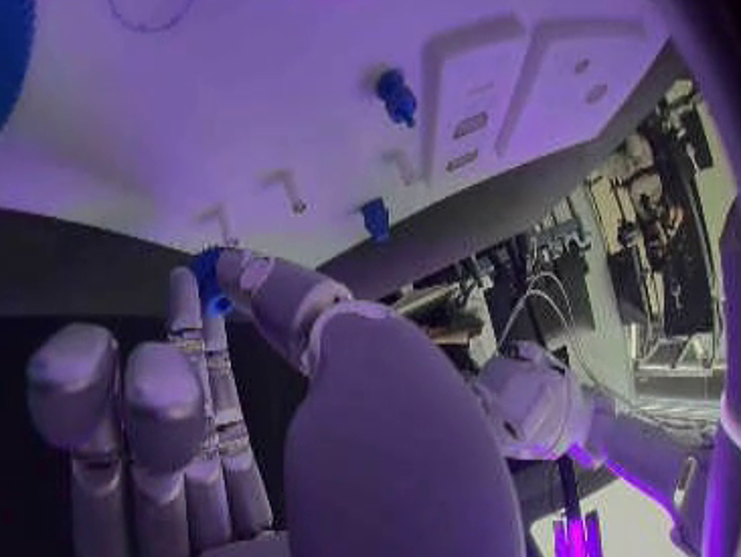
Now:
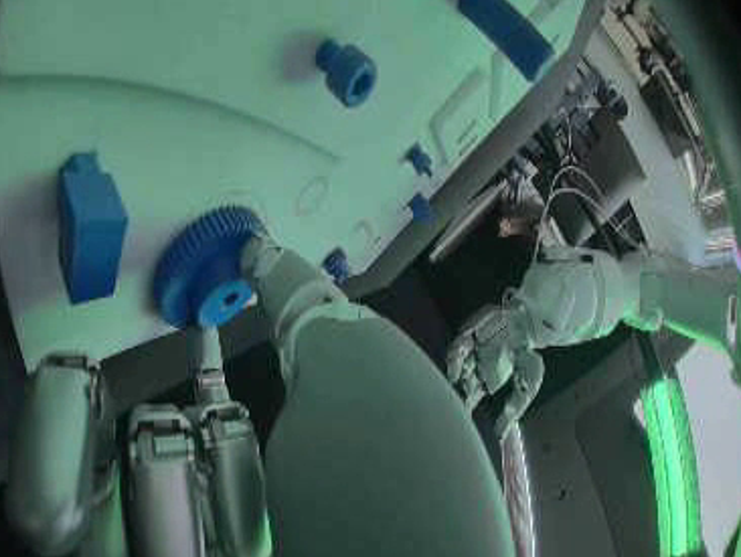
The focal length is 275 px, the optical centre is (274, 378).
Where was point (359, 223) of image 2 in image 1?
[279, 175]
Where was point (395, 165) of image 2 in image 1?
[358, 86]
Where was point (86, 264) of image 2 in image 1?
moved
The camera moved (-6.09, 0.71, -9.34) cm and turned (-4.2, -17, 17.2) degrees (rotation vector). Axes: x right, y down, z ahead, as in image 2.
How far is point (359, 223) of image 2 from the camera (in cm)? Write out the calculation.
In image 1: (279, 175)
Lens distortion: too large to triangulate
Depth ≈ 21.9 cm
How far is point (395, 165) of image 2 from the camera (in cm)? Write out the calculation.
In image 1: (358, 86)
Lens distortion: too large to triangulate
Depth ≈ 16.7 cm
